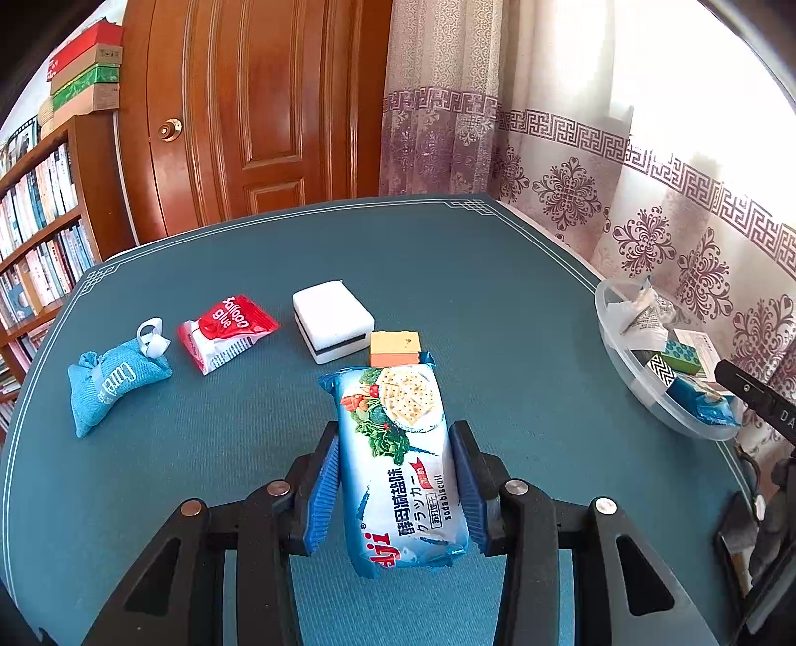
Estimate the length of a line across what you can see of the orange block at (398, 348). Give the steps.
Physical span ~ 3.2 cm
Opposite edges: (370, 349), (421, 348)
Span in the image = sqrt((421 - 370)**2 + (349 - 348)**2) = 51 px
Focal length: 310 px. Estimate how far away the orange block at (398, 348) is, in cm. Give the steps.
Depth = focal length * physical span / span in the image = 310 * 3.2 / 51 = 19.5 cm
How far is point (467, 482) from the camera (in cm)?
8.8
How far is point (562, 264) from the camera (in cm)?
36.3
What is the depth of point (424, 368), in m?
0.128
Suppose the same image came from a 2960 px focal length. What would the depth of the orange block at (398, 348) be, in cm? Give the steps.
Depth = focal length * physical span / span in the image = 2960 * 3.2 / 51 = 185.7 cm
